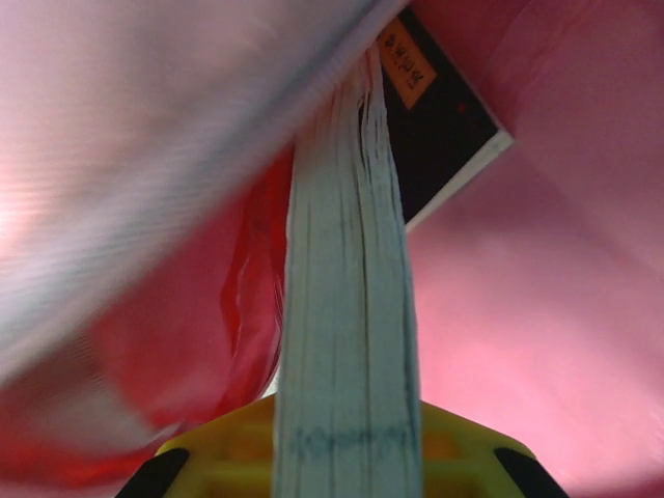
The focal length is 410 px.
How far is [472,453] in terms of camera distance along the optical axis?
6.1cm

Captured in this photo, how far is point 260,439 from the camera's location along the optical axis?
0.070 meters

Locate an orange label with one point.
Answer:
(408, 67)

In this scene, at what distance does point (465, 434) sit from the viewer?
0.067 m

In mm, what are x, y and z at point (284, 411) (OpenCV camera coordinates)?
(-7, 21, 55)

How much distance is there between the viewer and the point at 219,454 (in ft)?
0.206

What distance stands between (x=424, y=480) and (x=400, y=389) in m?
0.014

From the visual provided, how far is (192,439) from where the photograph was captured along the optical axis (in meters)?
0.066

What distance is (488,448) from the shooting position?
6.3 centimetres

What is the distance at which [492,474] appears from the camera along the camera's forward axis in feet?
0.183

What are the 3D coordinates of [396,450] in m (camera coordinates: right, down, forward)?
(0.008, 0.026, 0.053)

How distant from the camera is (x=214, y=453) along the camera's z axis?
2.46 inches
